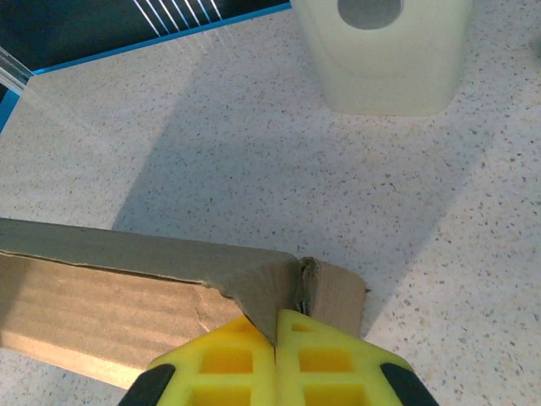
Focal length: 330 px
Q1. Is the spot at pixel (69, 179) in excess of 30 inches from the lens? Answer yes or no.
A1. no

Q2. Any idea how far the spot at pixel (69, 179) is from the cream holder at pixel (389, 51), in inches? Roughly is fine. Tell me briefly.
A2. Roughly 16 inches.

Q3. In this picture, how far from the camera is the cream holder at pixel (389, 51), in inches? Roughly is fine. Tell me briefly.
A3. Maybe 9 inches.

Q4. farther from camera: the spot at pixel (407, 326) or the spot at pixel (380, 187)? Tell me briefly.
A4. the spot at pixel (380, 187)

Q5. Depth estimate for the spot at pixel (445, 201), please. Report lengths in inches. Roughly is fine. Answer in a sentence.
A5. That's 10 inches.

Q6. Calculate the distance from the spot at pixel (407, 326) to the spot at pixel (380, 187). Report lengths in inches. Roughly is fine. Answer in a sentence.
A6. My estimate is 4 inches.

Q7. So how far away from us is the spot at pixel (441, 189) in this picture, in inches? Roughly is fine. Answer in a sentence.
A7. I'd estimate 10 inches.

